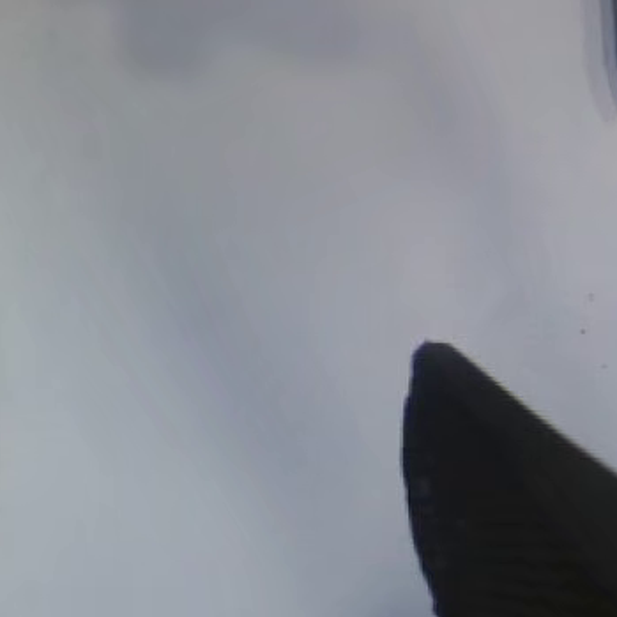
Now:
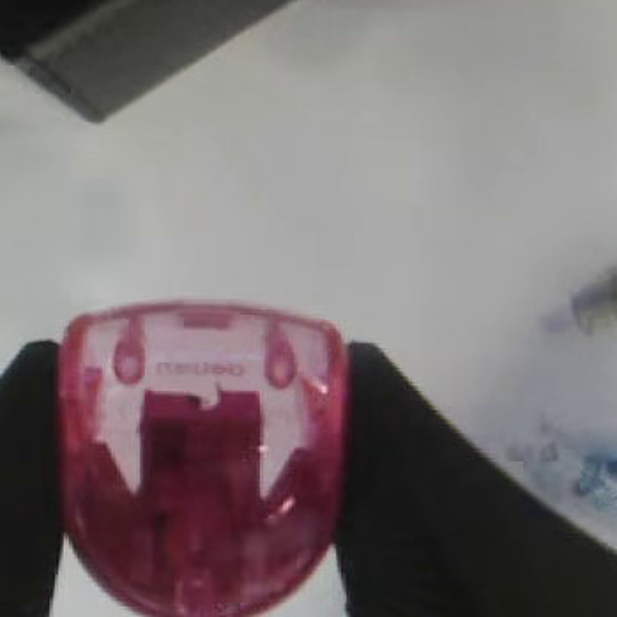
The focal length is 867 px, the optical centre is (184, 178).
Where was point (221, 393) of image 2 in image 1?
out of view
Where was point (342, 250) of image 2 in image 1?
out of view
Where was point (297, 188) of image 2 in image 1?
out of view
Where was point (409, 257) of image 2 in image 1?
out of view
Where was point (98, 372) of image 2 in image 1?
out of view
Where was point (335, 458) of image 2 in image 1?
on the gripper
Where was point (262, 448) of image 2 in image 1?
out of view
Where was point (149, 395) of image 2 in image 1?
out of view
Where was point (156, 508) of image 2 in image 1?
out of view
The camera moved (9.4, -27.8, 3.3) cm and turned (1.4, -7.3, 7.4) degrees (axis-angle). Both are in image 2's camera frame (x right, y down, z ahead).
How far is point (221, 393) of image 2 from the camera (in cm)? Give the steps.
In image 1: out of view, so can't triangulate
Depth: about 10.4 cm
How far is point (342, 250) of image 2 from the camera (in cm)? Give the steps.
In image 1: out of view, so can't triangulate
Depth: about 23.3 cm
